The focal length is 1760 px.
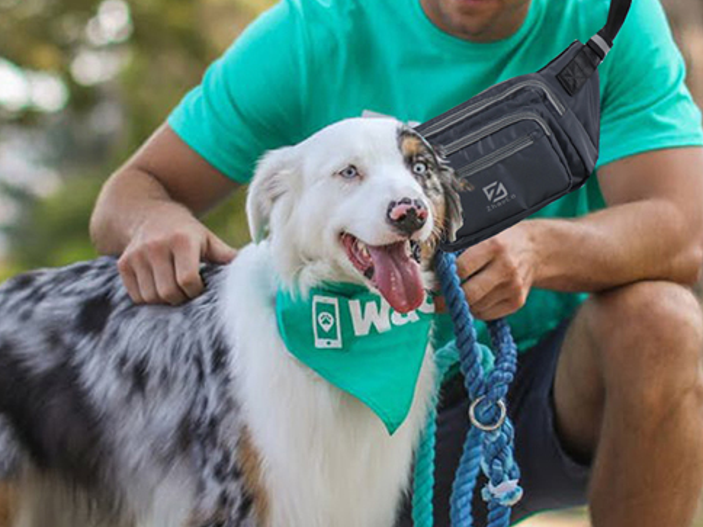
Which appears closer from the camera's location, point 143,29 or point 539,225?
point 539,225

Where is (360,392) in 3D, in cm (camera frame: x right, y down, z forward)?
(2, 29, 398)

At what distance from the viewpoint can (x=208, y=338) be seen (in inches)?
164

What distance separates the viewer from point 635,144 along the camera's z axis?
4572 millimetres

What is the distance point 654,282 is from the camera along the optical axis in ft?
14.6

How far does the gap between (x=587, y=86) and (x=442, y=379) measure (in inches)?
32.3

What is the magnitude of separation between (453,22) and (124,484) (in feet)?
4.74

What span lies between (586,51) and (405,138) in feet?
2.38

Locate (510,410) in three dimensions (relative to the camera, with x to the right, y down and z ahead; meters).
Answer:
(0.42, 0.39, 4.76)

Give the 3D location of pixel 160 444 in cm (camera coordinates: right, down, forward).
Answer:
(-46, 44, 424)

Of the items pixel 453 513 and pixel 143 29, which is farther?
pixel 143 29

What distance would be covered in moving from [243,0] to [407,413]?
78.8 feet

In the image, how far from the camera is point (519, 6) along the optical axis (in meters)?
4.52

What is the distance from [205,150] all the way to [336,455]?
98 cm

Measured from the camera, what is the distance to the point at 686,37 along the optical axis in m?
13.8

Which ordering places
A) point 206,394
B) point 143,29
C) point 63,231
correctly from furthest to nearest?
point 63,231, point 143,29, point 206,394

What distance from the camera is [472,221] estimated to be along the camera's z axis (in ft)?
13.6

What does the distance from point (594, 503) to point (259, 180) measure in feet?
4.31

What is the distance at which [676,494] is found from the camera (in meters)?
4.53

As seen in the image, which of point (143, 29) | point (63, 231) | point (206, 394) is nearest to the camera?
point (206, 394)

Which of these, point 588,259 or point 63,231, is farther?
point 63,231

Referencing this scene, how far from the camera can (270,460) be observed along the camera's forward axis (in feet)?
13.2

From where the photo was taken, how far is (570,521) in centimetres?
1098
